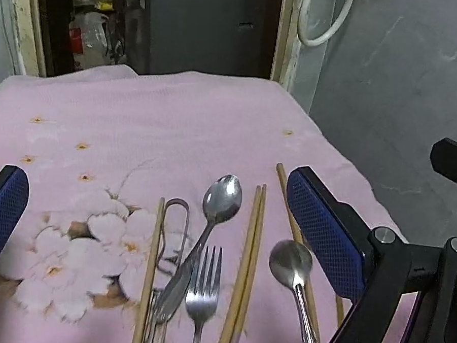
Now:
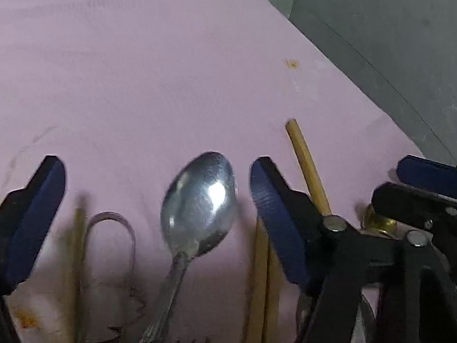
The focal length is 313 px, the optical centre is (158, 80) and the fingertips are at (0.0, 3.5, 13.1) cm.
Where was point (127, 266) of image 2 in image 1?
[184, 224]
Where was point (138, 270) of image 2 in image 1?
[190, 226]
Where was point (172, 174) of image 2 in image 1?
[209, 185]
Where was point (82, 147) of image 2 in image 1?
[164, 172]
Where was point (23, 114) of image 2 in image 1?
[130, 153]
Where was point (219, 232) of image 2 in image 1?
[232, 208]
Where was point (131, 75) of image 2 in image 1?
[190, 137]
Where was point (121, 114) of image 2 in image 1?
[185, 156]
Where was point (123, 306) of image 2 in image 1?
[181, 242]
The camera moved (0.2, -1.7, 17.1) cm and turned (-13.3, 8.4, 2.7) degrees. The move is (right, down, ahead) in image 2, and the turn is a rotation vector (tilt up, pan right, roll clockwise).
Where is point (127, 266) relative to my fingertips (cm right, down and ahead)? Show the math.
In image 1: (184, 224)
Lens distortion: significant, but it mostly cancels in the depth
With the camera's turn undone = (184, 224) rotated by (13.3, -8.4, -2.7) degrees = (142, 143)
Disparity in y = 143 - 266 = -123 px
Pixels from centre = 143 - 80 = 63 px
Depth = (focal length * move down - pixels from centre * move ahead) / disparity = (313 * (-1.7) - 63 * 17.1) / (-123) = (-532.1 - 1077.3) / (-123) = -1609.4 / (-123) = 13.1 cm
Right of the camera: about -1.5 cm
Down from the camera: about 9.0 cm
Offset = (right, down, depth) - fingertips = (-1.5, 9.0, 13.1) - (0.0, 3.5, 13.1) = (-1.5, 5.5, 0.0) cm
If I closed now, would that point be between the fingertips? no
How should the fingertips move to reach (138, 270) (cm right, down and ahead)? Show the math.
In image 1: (190, 226)
Lens distortion: significant, but it mostly cancels in the depth
With the camera's turn undone = (190, 226) rotated by (13.3, -8.4, -2.7) degrees = (148, 144)
Disparity in y = 144 - 270 = -126 px
Pixels from centre = 144 - 80 = 64 px
Depth = (focal length * move down - pixels from centre * move ahead) / disparity = (313 * (-1.7) - 64 * 17.1) / (-126) = (-532.1 - 1094.4) / (-126) = -1626.5 / (-126) = 12.9 cm
Right of the camera: about -0.9 cm
Down from the camera: about 9.0 cm
Offset = (right, down, depth) - fingertips = (-0.9, 9.0, 12.9) - (0.0, 3.5, 13.1) = (-0.9, 5.5, -0.2) cm
If I closed now, would that point be between the fingertips? no
